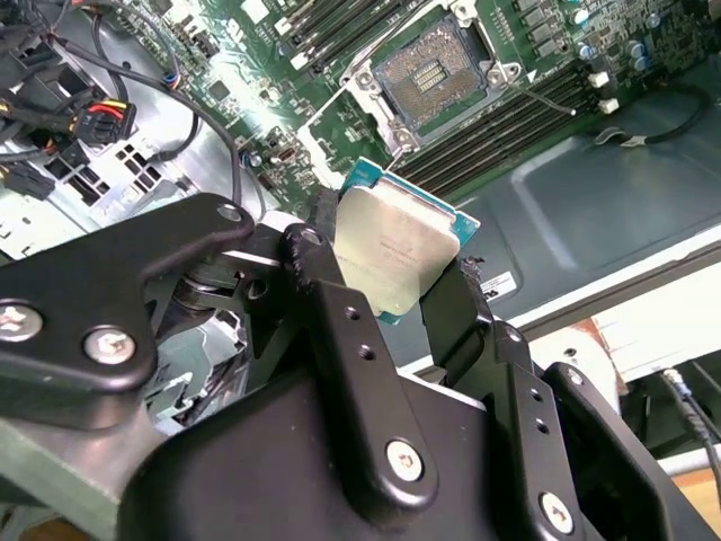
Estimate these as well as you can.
Question: What's the camera depth reading for point x=186, y=454?
(A) 16 cm
(B) 9 cm
(C) 26 cm
(D) 6 cm
Answer: D

Question: Checking: how far is point x=318, y=446 from my camera right now?
(A) 13 cm
(B) 7 cm
(C) 9 cm
Answer: B

Question: What's the camera's distance to point x=310, y=108?
(A) 58 cm
(B) 16 cm
(C) 8 cm
(D) 31 cm
Answer: D

Question: Depth estimate for point x=101, y=156, please.
(A) 4 cm
(B) 7 cm
(C) 30 cm
(D) 15 cm
Answer: C

Question: which one closer to camera, point x=361, y=345 or point x=201, y=180?
(A) point x=361, y=345
(B) point x=201, y=180
Answer: A

Question: Looking at this photo, what's the depth of point x=670, y=312?
(A) 44 cm
(B) 216 cm
(C) 74 cm
(D) 127 cm
Answer: A

Question: Work out how far point x=201, y=180 is from point x=101, y=156.
(A) 4 cm
(B) 13 cm
(C) 7 cm
(D) 23 cm
Answer: C

